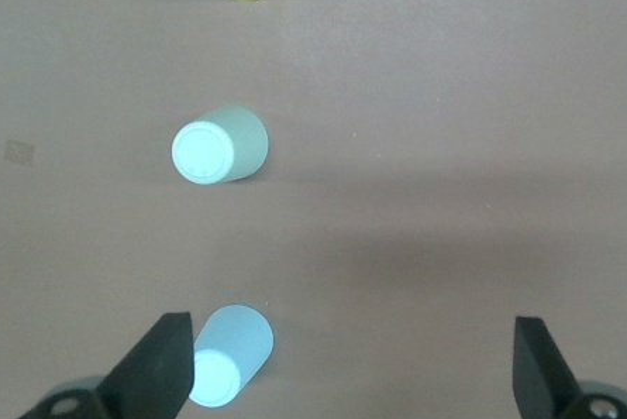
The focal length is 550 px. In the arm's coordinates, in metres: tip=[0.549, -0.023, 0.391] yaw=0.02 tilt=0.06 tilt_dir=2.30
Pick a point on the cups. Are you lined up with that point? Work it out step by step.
Cups: pixel (216, 144)
Going straight down, the gripper lands at: (396, 162)
Error right in the image ≈ -0.153 m
Error up in the image ≈ 0.027 m
Image right, in the arm's axes = (cos(yaw), sin(yaw)) = (cos(0.02), sin(0.02)) = (1.000, 0.020)
Image up, in the arm's axes = (-sin(yaw), cos(yaw)) = (-0.020, 1.000)
Move = error right × image right + error up × image up = -0.153 × (1.000, 0.020) + 0.027 × (-0.020, 1.000) = (-0.154, 0.024) m
Goal = tip + move = (0.549, -0.023) + (-0.154, 0.024) = (0.395, 0.001) m
Distance to move = √((-0.154)² + 0.024²) = 0.156 m
Lined up (within 0.02 m)? 0.156 ≥ 0.02, so no
